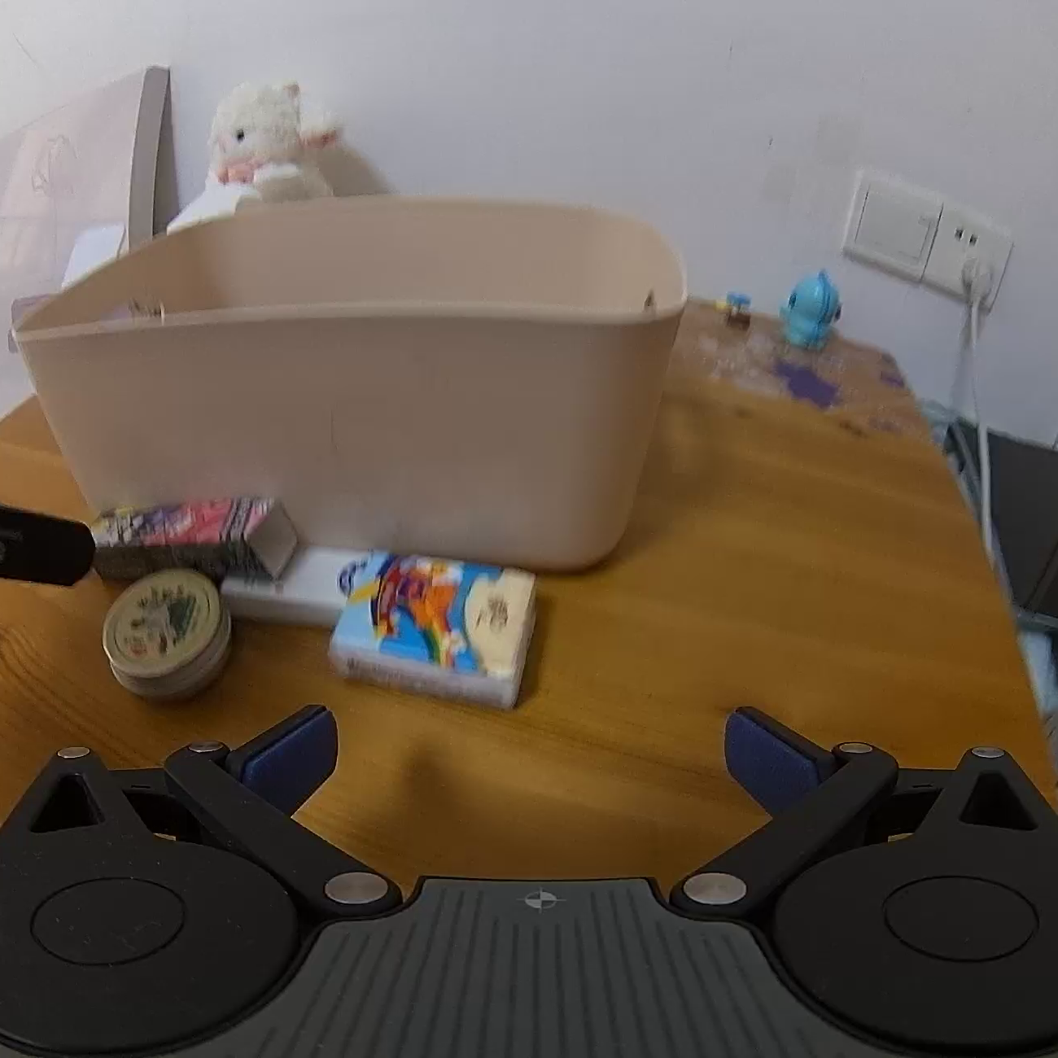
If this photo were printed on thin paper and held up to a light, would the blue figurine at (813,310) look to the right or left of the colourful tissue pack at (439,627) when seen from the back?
left
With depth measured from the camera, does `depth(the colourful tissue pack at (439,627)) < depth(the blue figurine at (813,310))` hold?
yes
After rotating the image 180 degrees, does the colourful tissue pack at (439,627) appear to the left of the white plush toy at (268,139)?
yes
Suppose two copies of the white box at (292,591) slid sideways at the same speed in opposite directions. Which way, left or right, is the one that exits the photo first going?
left
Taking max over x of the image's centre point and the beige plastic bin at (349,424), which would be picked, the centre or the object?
the centre
